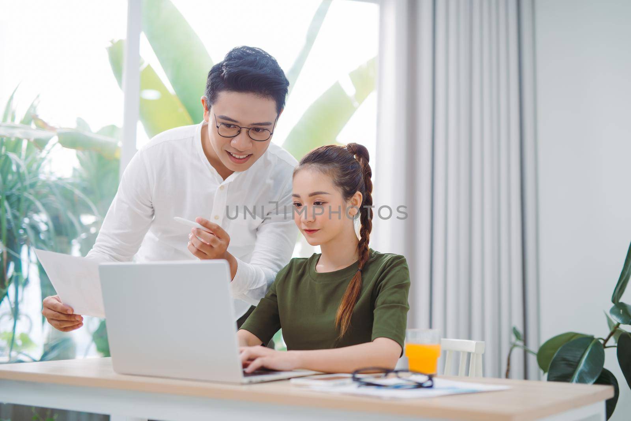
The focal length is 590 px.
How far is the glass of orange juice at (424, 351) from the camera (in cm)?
117.6
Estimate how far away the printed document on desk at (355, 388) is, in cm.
87.2
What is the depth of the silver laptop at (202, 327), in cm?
96.8
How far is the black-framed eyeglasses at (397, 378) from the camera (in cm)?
95.1
